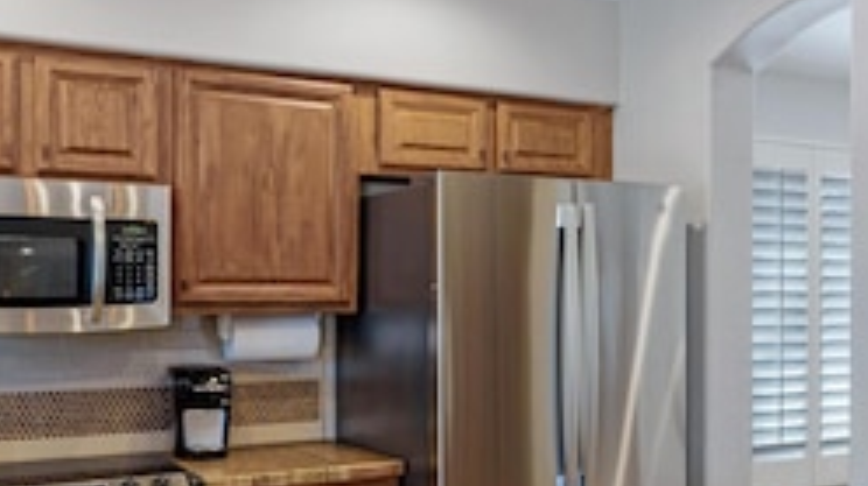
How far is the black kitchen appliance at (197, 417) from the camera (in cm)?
342.2
